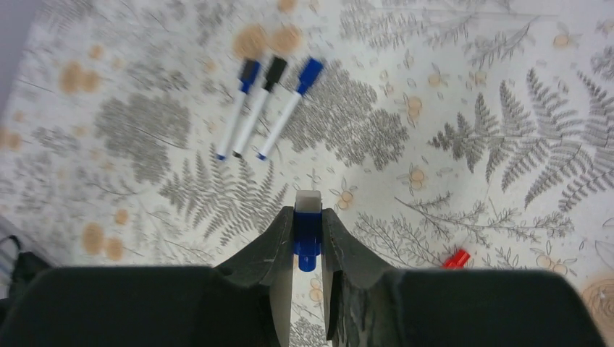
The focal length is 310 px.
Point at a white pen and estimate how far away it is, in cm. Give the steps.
Position in the image: (278, 64)
Endpoints: (235, 156), (281, 58)
Size in the image = sqrt((281 - 235)^2 + (156 - 58)^2) = 108 px
Actual size ≈ 10.3 cm
Distance = focal length * actual size / size in the image = 310 * 10.3 / 108 = 29.6 cm
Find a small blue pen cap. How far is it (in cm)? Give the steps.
Position in the image: (248, 75)
Endpoints: (242, 91), (254, 61)
Size in the image = sqrt((254 - 242)^2 + (91 - 61)^2) = 32 px
Actual size ≈ 3.1 cm
Distance = focal length * actual size / size in the image = 310 * 3.1 / 32 = 30.0 cm
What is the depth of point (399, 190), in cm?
25.8
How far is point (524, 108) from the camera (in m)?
0.230
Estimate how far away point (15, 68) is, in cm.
46.8
